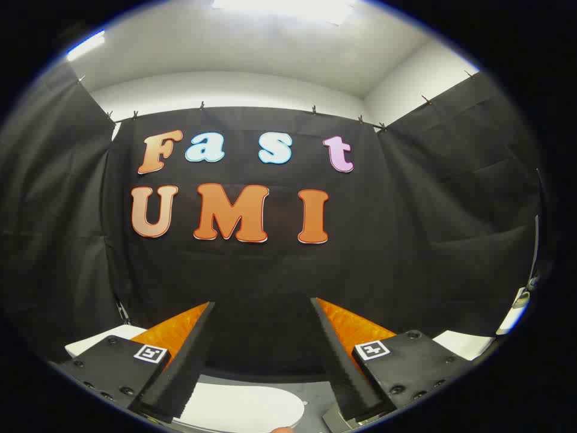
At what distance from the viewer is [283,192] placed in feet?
3.56

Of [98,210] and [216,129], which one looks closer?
[98,210]

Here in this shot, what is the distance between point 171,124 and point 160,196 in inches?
27.54

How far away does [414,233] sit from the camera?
3.461ft

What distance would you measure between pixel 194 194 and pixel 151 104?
144.1cm

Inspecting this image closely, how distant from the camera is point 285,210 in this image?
3.456ft

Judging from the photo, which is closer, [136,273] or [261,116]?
[136,273]

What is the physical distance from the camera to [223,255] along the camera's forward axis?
0.93m

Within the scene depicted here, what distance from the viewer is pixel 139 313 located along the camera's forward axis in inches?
32.46

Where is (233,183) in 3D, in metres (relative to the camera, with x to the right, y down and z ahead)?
(-0.301, -0.215, 1.049)

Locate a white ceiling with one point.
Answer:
[246,48]

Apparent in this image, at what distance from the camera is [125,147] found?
38.72 inches

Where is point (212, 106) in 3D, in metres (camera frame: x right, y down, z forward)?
(-0.612, -1.104, 1.350)

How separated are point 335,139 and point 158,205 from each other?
4.200 feet

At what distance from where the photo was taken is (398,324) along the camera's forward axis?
35.40 inches

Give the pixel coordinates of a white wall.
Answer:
[234,90]

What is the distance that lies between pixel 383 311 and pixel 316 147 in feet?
4.18

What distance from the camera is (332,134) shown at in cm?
134.0
